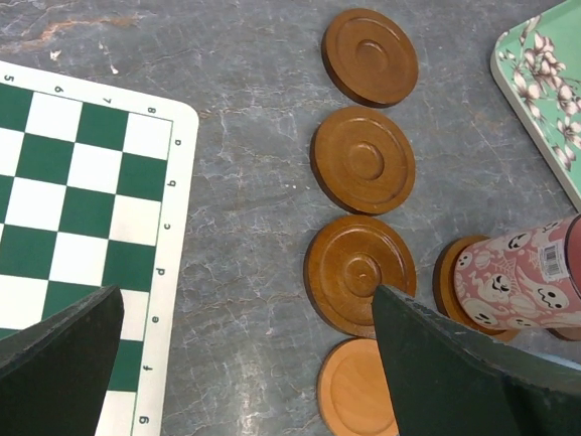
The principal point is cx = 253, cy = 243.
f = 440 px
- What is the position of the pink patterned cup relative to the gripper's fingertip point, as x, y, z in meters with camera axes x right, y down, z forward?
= (0.223, 0.006, 0.167)
